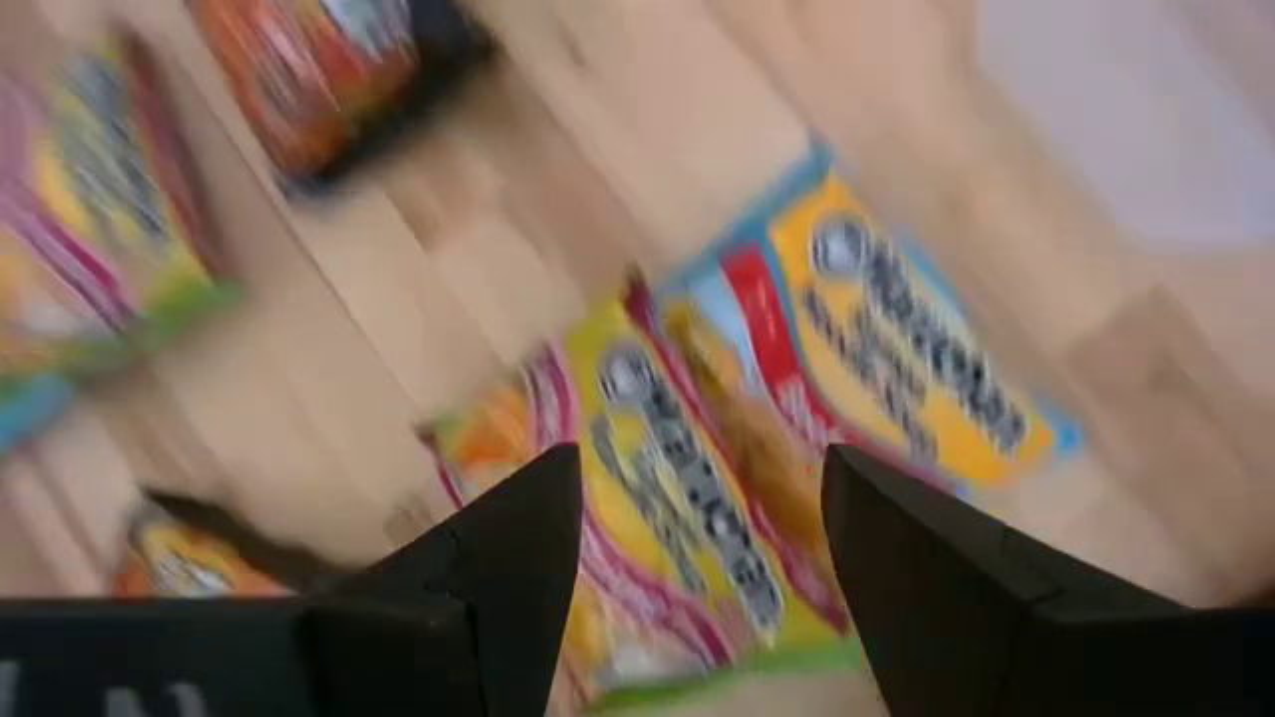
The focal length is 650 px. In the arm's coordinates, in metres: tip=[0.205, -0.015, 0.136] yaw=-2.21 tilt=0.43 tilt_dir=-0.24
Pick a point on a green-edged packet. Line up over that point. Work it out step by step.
Green-edged packet: at (678, 500)
Where the gripper would land: (737, 432)
Offset right in the image ≈ -0.017 m
Offset up in the image ≈ -0.020 m
Image right, in the arm's axes = (cos(yaw), sin(yaw)) = (cos(-2.21), sin(-2.21)) = (-0.597, -0.803)
Image up, in the arm's axes = (-sin(yaw), cos(yaw)) = (0.803, -0.597)
Move = offset right × image right + offset up × image up = -0.017 × (-0.597, -0.803) + (-0.020) × (0.803, -0.597) = (-0.006, 0.026) m
New position = tip + move = (0.205, -0.015) + (-0.006, 0.026) = (0.199, 0.011) m
Length of the move = √((-0.006)² + 0.026²) = 0.027 m
Lined up before moving (within 0.02 m)? 0.027 ≥ 0.02, so no
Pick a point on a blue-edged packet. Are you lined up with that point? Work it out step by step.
Blue-edged packet: at (917, 359)
Where the gripper would land: (737, 432)
Offset right in the image ≈ 0.059 m
Offset up in the image ≈ 0.024 m
Image right, in the arm's axes = (cos(yaw), sin(yaw)) = (cos(-2.21), sin(-2.21)) = (-0.597, -0.803)
Image up, in the arm's axes = (-sin(yaw), cos(yaw)) = (0.803, -0.597)
Move = offset right × image right + offset up × image up = 0.059 × (-0.597, -0.803) + 0.024 × (0.803, -0.597) = (-0.016, -0.062) m
New position = tip + move = (0.205, -0.015) + (-0.016, -0.062) = (0.189, -0.077) m
Length of the move = √((-0.016)² + (-0.062)²) = 0.064 m
Lined up (within 0.02 m)? 0.064 ≥ 0.02, so no
